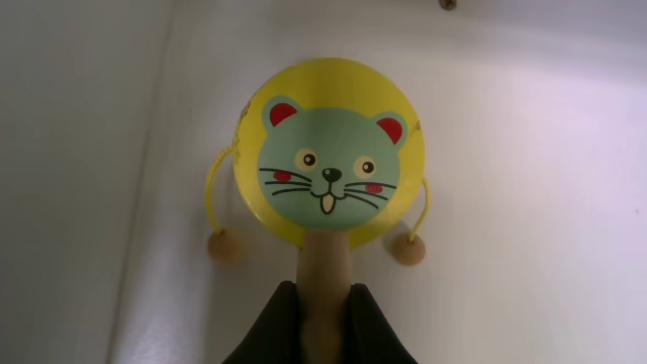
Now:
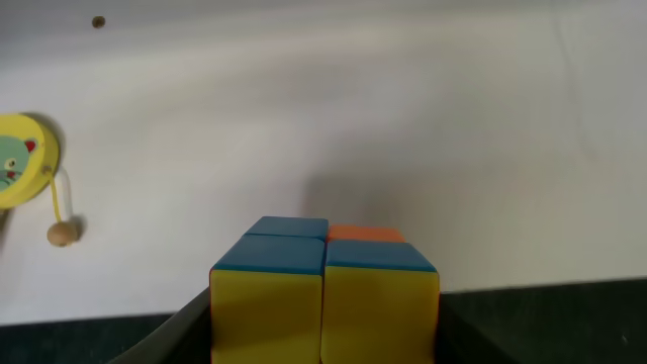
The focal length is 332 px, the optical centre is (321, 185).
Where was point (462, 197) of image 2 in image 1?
out of view
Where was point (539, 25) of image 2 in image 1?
out of view
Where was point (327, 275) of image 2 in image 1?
moved
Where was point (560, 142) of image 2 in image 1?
out of view
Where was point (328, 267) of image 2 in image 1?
moved
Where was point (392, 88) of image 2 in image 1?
out of view
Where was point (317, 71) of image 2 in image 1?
out of view
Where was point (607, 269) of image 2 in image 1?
out of view
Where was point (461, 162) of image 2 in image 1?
out of view
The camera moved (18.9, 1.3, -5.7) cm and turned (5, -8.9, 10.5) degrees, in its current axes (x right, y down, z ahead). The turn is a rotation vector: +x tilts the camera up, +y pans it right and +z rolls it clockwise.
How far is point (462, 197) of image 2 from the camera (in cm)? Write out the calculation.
Same point in image 1: out of view, so can't triangulate
Depth by eye ≈ 15.6 cm
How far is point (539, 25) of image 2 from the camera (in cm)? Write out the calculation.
Same point in image 1: out of view, so can't triangulate
Depth by eye ≈ 17.5 cm
